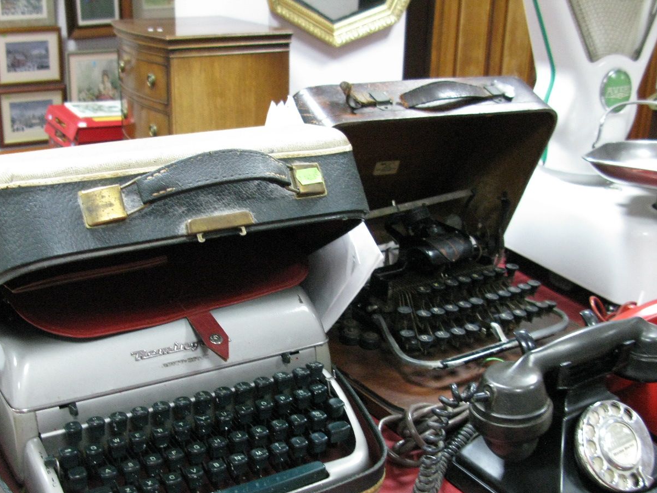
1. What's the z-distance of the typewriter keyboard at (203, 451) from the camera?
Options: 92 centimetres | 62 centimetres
92 centimetres
